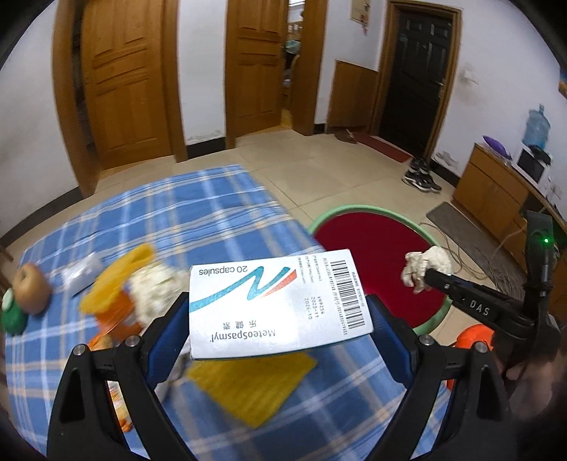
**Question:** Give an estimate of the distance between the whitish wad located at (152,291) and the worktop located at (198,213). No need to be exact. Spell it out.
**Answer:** eighteen centimetres

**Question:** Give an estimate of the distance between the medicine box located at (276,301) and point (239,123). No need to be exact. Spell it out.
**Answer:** two hundred twenty-two centimetres

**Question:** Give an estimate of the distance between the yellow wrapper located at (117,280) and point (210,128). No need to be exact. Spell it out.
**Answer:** one hundred seventy-seven centimetres

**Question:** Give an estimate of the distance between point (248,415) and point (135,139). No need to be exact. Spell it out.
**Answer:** two hundred nine centimetres

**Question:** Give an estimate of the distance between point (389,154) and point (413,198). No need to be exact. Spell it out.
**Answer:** eighty-six centimetres

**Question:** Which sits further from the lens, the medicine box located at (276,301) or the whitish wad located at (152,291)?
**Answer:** the whitish wad

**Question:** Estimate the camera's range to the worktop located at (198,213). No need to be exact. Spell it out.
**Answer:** thirty centimetres

